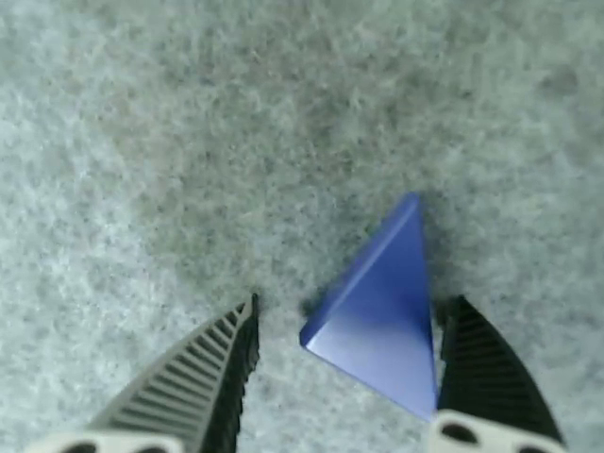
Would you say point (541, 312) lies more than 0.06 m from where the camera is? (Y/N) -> Y
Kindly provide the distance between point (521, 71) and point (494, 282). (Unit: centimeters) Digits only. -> 5.7
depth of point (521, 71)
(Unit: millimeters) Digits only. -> 109
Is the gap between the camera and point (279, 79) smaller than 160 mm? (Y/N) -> Y
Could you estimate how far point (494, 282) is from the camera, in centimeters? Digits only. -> 12.4
